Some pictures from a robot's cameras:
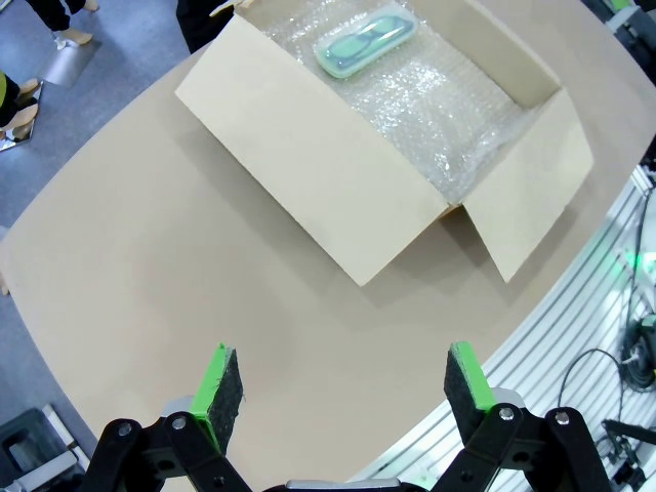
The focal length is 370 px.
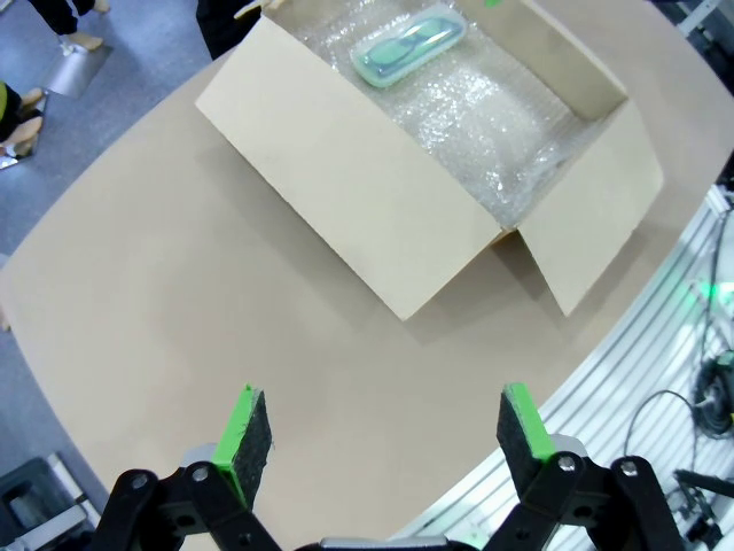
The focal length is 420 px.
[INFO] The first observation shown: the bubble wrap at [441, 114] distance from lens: 47.1 cm.
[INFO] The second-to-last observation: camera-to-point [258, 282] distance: 44.2 cm.
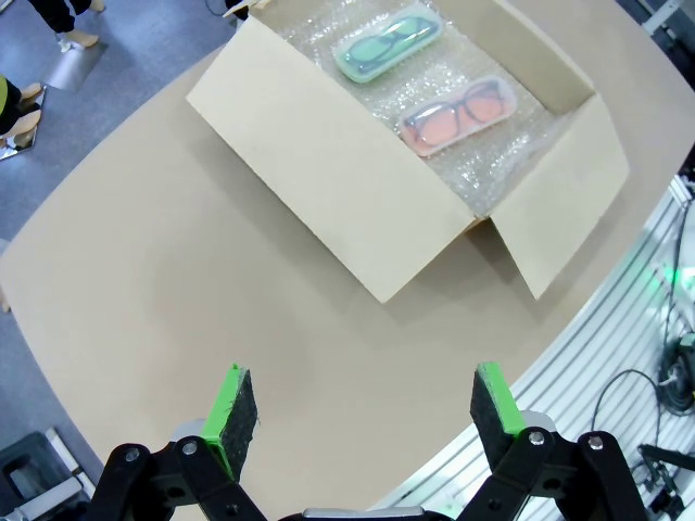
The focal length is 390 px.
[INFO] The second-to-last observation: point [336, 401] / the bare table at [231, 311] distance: 15.0 cm.
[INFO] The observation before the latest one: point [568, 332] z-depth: 45.2 cm.
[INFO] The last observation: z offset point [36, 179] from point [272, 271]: 91.6 cm.
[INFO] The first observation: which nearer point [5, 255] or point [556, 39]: Point [5, 255].
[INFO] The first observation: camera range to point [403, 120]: 46.7 cm.
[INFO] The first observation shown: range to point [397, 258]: 45.2 cm.
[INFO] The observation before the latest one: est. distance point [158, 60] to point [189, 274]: 152.9 cm.
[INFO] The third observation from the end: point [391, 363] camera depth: 43.6 cm.
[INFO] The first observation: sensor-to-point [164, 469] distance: 9.2 cm.
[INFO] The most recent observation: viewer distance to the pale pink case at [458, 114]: 45.6 cm.
